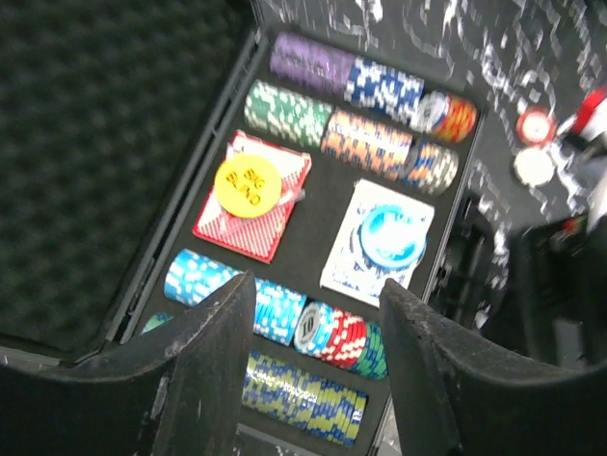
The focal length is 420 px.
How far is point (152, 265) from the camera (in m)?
0.320
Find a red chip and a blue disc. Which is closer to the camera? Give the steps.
Red chip: at (537, 122), depth: about 41.7 cm
Blue disc: at (392, 238), depth: about 31.1 cm
Comparison: 31.1 < 41.7
Closer: blue disc
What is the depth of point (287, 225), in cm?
33.2
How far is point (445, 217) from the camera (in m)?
0.341
